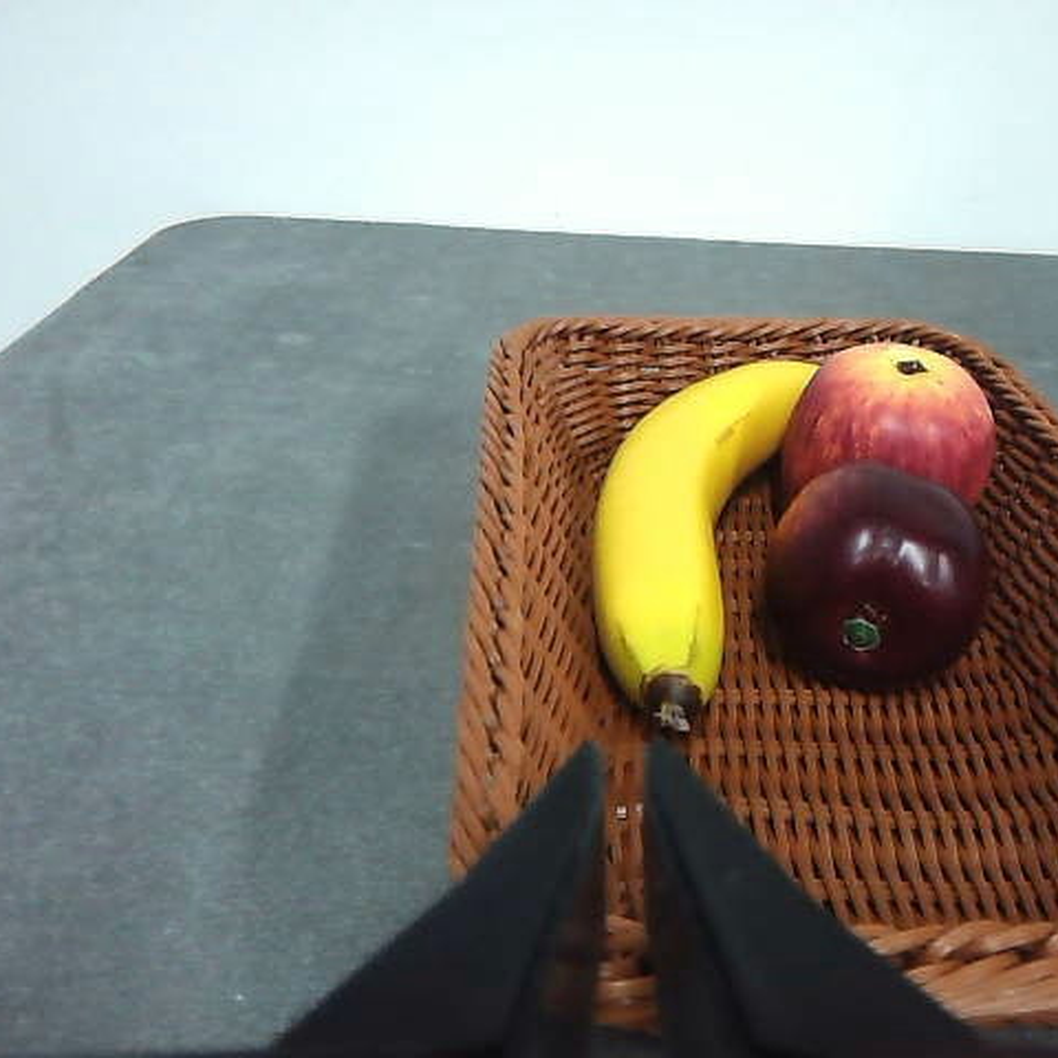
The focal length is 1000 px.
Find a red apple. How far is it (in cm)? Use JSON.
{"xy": [893, 413], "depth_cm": 31.8}
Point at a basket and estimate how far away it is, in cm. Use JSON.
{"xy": [543, 662], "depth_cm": 24.3}
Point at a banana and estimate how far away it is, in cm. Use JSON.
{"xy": [664, 541], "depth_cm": 28.9}
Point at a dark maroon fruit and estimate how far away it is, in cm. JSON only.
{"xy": [876, 574], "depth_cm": 27.2}
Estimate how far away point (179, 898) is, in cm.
23.9
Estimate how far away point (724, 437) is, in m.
0.348
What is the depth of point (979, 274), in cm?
67.8
